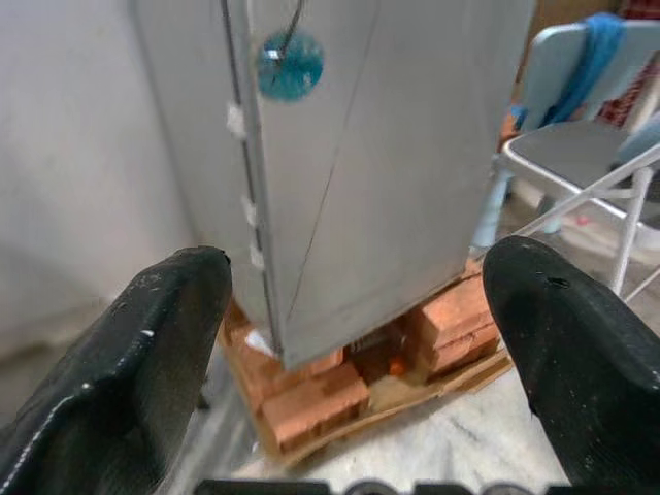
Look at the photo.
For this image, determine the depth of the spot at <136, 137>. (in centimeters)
86.7 cm
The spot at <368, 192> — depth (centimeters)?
57.8 cm
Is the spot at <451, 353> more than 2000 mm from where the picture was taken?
No
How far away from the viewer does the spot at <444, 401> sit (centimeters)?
90.2 cm
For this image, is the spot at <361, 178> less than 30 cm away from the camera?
No
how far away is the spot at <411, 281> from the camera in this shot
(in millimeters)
789 mm
